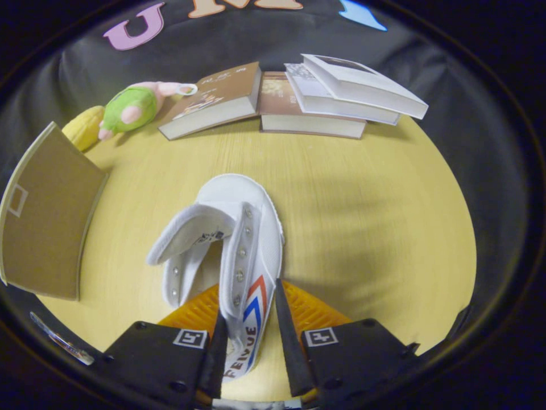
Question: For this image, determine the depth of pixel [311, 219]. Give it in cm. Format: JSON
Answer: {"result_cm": 19.7}

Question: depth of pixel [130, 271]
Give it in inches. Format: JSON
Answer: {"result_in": 6.6}

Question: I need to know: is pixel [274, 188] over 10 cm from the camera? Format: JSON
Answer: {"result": true}

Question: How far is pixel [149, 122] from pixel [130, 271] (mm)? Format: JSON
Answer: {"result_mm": 355}

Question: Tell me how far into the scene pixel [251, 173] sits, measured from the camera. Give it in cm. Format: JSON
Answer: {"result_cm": 23.0}

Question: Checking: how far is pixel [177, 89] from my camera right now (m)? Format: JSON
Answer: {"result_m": 0.273}

